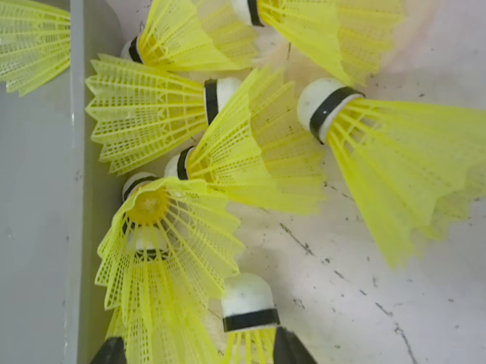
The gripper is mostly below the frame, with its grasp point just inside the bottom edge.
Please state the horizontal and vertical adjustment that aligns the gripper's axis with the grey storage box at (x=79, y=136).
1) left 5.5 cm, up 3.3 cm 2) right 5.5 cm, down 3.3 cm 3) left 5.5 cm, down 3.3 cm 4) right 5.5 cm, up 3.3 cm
1)
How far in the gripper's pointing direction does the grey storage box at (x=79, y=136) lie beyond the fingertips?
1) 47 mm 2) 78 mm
2)
